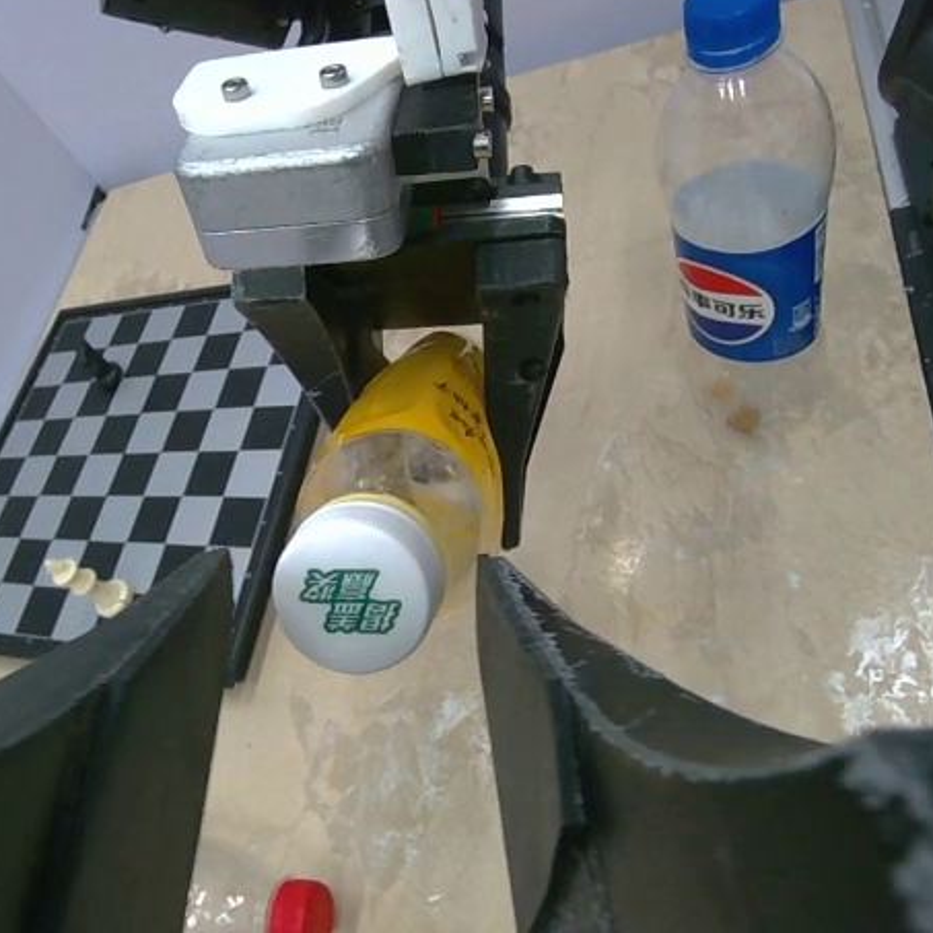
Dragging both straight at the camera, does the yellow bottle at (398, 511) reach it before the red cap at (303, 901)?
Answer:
yes
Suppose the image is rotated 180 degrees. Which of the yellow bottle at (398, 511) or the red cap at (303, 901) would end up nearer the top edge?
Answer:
the red cap
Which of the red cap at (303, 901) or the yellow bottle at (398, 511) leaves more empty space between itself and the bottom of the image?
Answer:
the yellow bottle
